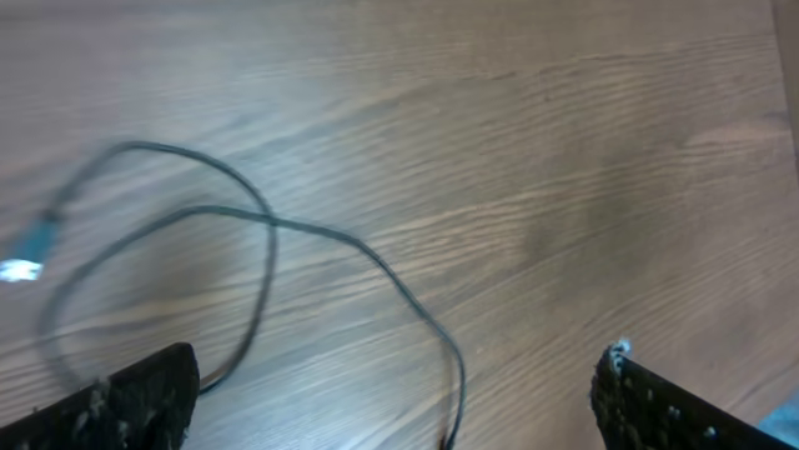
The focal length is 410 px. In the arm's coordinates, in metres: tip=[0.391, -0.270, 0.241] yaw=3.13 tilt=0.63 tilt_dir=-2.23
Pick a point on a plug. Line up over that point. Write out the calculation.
Plug: at (20, 268)
Going straight down, the gripper lands at: (274, 275)
Gap right in the image: about -0.162 m
Gap up in the image: about 0.009 m
Image right, in the arm's axes = (cos(yaw), sin(yaw)) = (cos(3.13), sin(3.13)) = (-1.000, 0.012)
Image up, in the arm's axes = (-sin(yaw), cos(yaw)) = (-0.012, -1.000)
Move = gap right * image right + gap up * image up = -0.162 * (-1.000, 0.012) + 0.009 * (-0.012, -1.000) = (0.162, -0.011) m
New position = tip + move = (0.391, -0.270) + (0.162, -0.011) = (0.553, -0.281) m
Length of the move = sqrt(0.162^2 + (-0.011)^2) = 0.162 m
Lined up to begin with (within 0.02 m)? 0.162 >= 0.02, so no
